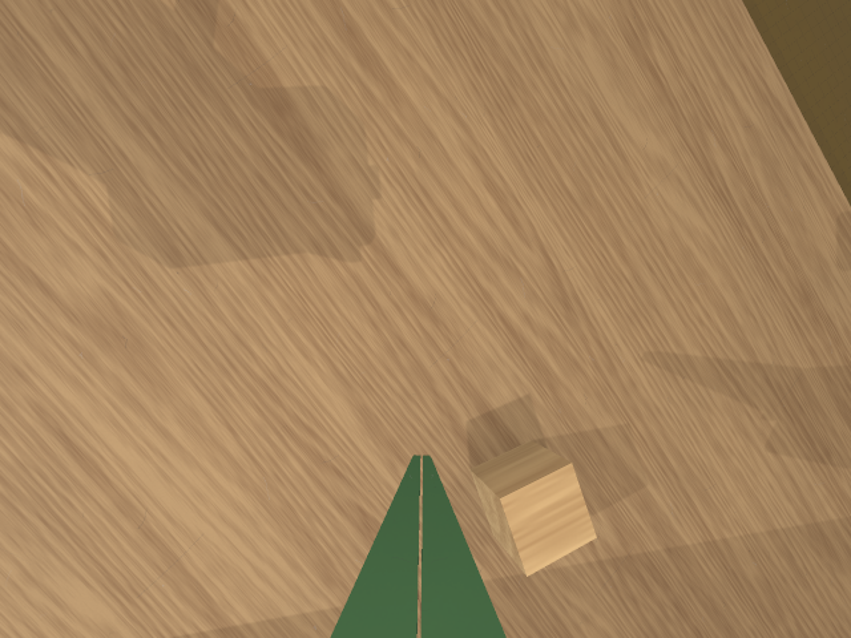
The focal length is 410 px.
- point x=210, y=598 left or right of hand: left
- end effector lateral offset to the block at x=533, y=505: right by 2 in
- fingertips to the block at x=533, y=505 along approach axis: 2 in
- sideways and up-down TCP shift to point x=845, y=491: right by 12 in, down by 6 in
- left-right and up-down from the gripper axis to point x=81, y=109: left by 6 in, up by 4 in
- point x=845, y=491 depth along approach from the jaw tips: 5 in
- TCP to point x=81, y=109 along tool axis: 5 in
